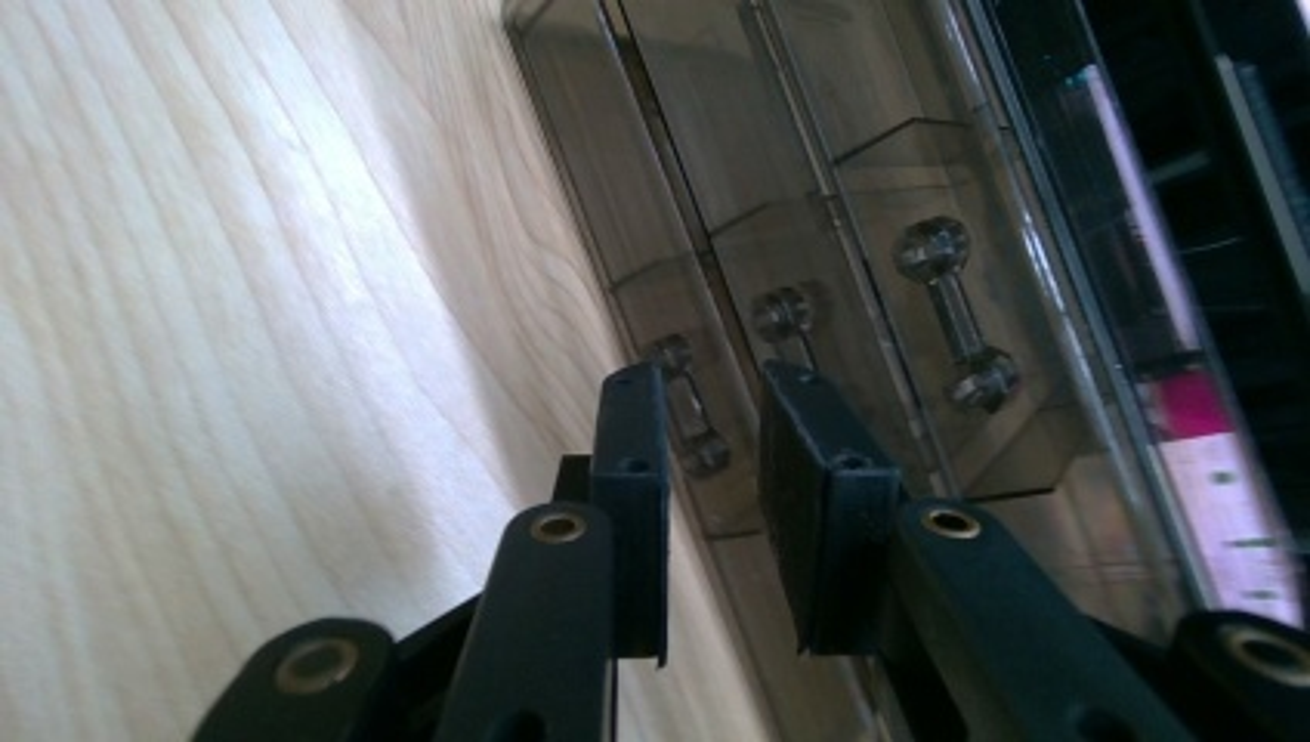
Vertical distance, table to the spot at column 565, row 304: 0 mm
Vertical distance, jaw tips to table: 58 mm
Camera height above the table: 133 mm
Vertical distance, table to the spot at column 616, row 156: 22 mm
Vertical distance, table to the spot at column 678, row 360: 22 mm
